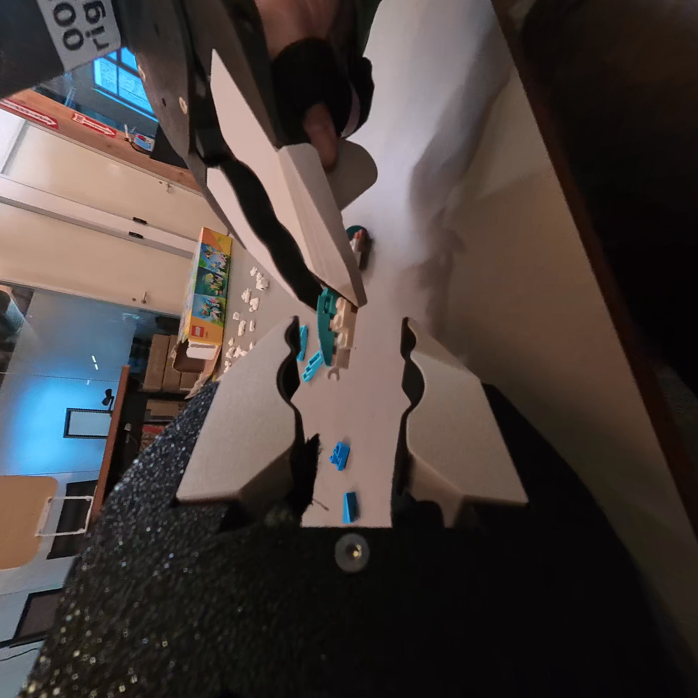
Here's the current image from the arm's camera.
The distance from the camera to point (644, 362) is nine centimetres.
Point (102, 309) lies at roughly three hundred forty-three centimetres from the camera.
As for point (118, 196) and point (607, 582), the farther away is point (118, 196).
